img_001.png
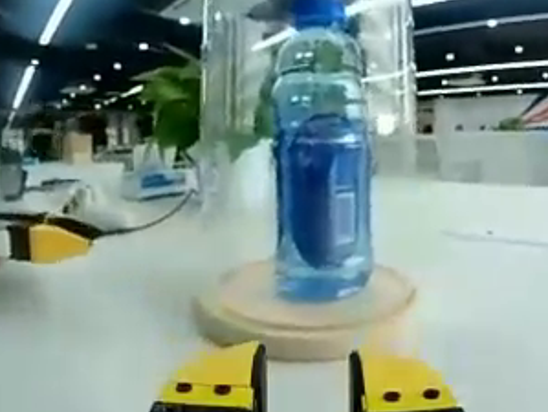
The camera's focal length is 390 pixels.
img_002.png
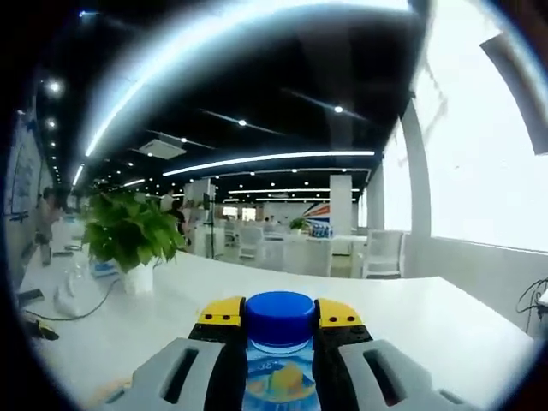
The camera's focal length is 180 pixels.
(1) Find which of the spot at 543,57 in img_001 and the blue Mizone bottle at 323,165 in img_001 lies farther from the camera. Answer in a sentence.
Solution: From the camera's viewpoint, the farther of the spot at 543,57 in img_001 and the blue Mizone bottle at 323,165 in img_001 is the spot at 543,57 in img_001.
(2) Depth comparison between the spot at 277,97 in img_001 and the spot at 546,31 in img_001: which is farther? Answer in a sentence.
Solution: Comparing the spot at 546,31 in img_001 and the spot at 277,97 in img_001, the more distant object is the spot at 546,31 in img_001.
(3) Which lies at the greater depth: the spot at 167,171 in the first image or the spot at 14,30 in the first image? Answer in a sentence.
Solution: Of the two, the spot at 167,171 in the first image and the spot at 14,30 in the first image, the farther is the spot at 14,30 in the first image.
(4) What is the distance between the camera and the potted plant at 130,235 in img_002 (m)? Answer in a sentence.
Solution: Along the camera's viewing axis, the potted plant at 130,235 in img_002 is 0.4 m out.
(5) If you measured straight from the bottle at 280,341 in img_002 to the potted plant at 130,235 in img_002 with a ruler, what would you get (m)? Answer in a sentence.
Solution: The distance separating the bottle at 280,341 in img_002 and the potted plant at 130,235 in img_002 is roughly 0.5 m.
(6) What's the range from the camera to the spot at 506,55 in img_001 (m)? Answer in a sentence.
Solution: The distance between the camera and the spot at 506,55 in img_001 comes out to 4.2 m.
